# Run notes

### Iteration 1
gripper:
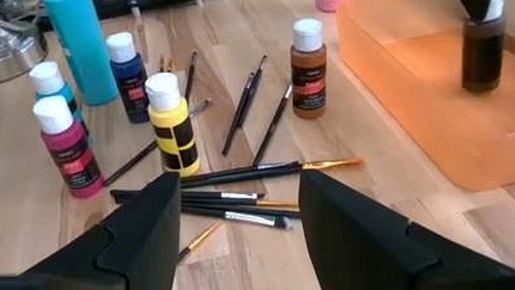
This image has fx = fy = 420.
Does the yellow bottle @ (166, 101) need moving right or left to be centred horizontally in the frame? right
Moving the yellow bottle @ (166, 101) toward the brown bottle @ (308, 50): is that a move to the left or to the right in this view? right
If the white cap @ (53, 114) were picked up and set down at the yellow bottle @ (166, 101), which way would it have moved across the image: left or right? right

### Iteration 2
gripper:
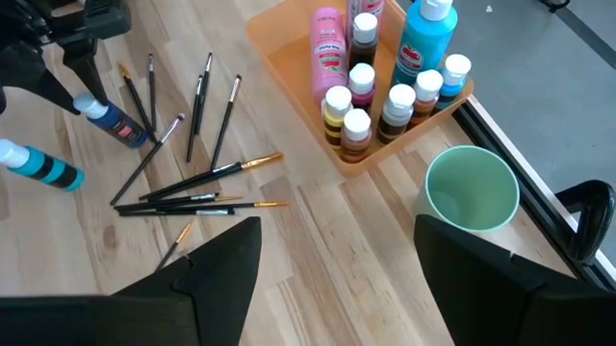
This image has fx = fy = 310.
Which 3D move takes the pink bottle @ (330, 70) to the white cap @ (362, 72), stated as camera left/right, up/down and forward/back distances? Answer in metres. right 0.031, down 0.023 and back 0.065
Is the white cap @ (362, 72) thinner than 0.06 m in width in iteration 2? Yes
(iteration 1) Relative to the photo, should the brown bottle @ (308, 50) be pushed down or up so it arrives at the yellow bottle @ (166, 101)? down
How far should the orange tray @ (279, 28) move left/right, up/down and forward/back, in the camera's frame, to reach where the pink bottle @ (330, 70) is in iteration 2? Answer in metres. right 0.071, down 0.079 and back 0.052
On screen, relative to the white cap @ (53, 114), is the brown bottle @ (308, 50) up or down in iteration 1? up
